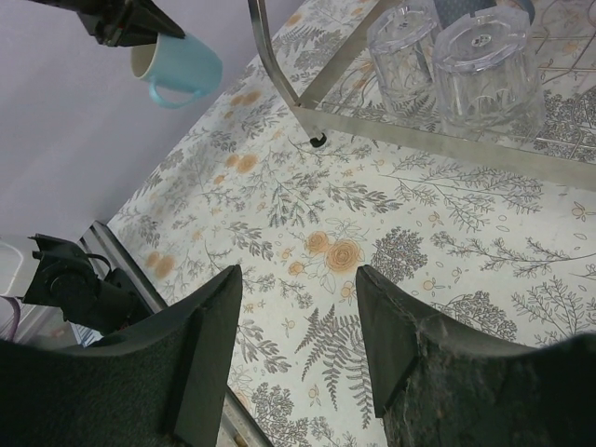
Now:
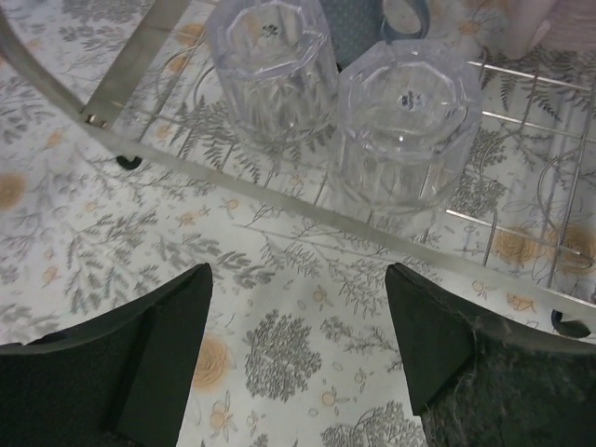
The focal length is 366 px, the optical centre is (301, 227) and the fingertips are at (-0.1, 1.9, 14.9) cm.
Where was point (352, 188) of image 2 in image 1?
[448, 112]
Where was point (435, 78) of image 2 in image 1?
[500, 25]
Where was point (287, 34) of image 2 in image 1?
[413, 25]
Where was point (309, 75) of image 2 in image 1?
[427, 48]
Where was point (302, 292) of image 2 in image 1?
[420, 215]
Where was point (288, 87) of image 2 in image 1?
[413, 57]
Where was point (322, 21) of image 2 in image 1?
[434, 13]
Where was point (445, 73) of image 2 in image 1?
[507, 21]
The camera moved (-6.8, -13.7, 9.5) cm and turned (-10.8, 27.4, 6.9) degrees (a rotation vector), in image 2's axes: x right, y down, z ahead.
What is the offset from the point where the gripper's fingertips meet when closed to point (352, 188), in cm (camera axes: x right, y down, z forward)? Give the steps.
In image 1: (448, 112)
Lens distortion: small
Without the rotation = (448, 112) rotated by (10.8, -27.4, -6.9) degrees = (251, 33)
Disparity in y = 33 − 188 = -155 px
Pixels from centre = 33 − 227 = -194 px
Depth = (focal length × move down − pixels from centre × move ahead) / disparity = (366 × (-13.7) − (-194) × 9.5) / (-155) = (-5014.2 − (-1843)) / (-155) = -3171.2 / (-155) = 20.5 cm
Right of the camera = (x − centre x) × depth / focal length = (352 − 301) × 20.5 / 366 = 2.9 cm
Down from the camera = (y − centre y) × depth / focal length = (188 − 227) × 20.5 / 366 = -2.2 cm
From the fingertips = (right, down, depth) − fingertips = (2.9, -2.2, 20.5) − (-0.1, 1.9, 14.9) = (3.0, -4.1, 5.6) cm
If I closed now, would that point be between the fingertips? no
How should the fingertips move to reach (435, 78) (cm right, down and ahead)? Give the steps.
In image 1: (500, 25)
Lens distortion: small
Without the rotation = (500, 25) rotated by (10.8, -27.4, -6.9) degrees = (291, -58)
Disparity in x = 291 − 435 = -144 px
Pixels from centre = 291 − 301 = -10 px
Depth = (focal length × move right − pixels from centre × move ahead) / disparity = (366 × (-6.8) − (-10) × 9.5) / (-144) = (-2488.8 − (-95)) / (-144) = -2393.8 / (-144) = 16.6 cm
Right of the camera = (x − centre x) × depth / focal length = (435 − 301) × 16.6 / 366 = 6.1 cm
Down from the camera = (y − centre y) × depth / focal length = (78 − 227) × 16.6 / 366 = -6.8 cm
From the fingertips = (right, down, depth) − fingertips = (6.1, -6.8, 16.6) − (-0.1, 1.9, 14.9) = (6.2, -8.7, 1.7) cm
If I closed now, would that point be between the fingertips? no
